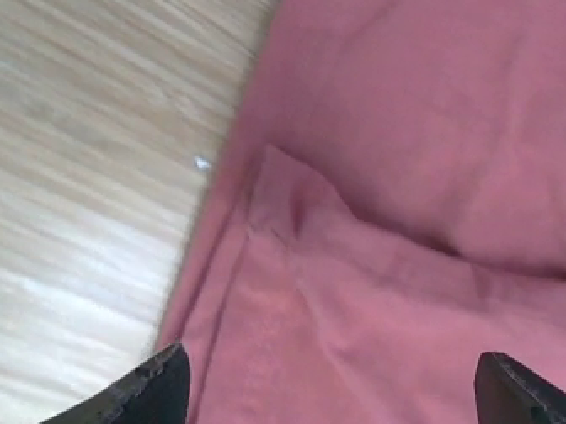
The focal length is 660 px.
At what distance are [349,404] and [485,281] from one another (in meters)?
0.069

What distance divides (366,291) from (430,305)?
0.028 meters

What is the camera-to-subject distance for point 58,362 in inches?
8.65

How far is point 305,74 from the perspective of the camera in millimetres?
208

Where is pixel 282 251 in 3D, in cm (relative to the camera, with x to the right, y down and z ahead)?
(0.0, 1.3, 21.3)

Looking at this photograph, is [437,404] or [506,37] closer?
[506,37]

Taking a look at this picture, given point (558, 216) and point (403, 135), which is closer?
point (403, 135)

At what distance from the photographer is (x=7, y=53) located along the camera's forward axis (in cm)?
18.9

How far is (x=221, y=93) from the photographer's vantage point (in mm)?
205

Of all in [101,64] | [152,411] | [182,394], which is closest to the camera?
[152,411]

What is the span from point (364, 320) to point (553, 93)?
0.103 m

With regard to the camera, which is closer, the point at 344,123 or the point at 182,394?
the point at 182,394

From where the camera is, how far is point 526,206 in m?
0.238

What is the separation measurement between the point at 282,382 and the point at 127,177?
8.8 centimetres

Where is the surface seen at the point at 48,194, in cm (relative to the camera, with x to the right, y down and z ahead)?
(-6.8, -0.5, 20.3)

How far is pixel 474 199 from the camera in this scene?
0.761 ft

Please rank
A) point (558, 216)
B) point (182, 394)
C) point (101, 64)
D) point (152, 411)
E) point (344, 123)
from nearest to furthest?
1. point (152, 411)
2. point (182, 394)
3. point (101, 64)
4. point (344, 123)
5. point (558, 216)

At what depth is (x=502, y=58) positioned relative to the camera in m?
0.219

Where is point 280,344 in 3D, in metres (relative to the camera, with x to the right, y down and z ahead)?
(-0.001, 0.046, 0.228)

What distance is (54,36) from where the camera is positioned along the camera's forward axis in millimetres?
191

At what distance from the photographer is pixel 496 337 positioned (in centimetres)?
24.5

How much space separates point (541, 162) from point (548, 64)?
0.111 ft

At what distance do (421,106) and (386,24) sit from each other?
0.029 m
